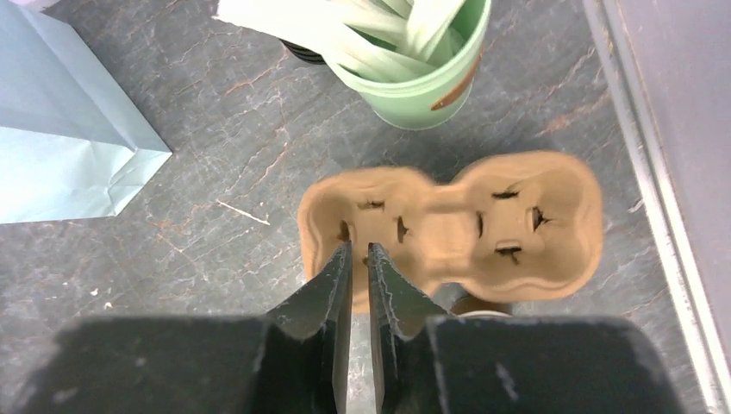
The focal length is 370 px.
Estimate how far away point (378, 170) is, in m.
0.26
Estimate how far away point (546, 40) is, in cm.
33.2
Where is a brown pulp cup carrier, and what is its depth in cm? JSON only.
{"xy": [496, 232], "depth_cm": 30.1}
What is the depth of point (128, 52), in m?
0.43
